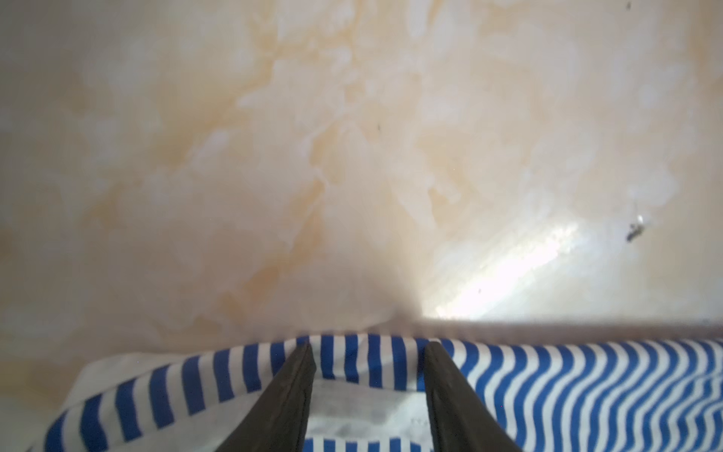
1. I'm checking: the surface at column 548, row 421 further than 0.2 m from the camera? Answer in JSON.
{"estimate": false}
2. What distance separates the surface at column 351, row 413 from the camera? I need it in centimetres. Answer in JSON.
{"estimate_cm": 9.1}
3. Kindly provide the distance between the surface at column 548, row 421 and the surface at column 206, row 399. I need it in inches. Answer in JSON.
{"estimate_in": 5.0}
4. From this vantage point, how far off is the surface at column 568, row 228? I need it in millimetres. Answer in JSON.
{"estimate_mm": 102}
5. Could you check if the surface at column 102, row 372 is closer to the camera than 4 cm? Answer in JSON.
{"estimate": false}
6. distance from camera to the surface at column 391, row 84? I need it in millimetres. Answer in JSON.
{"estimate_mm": 86}
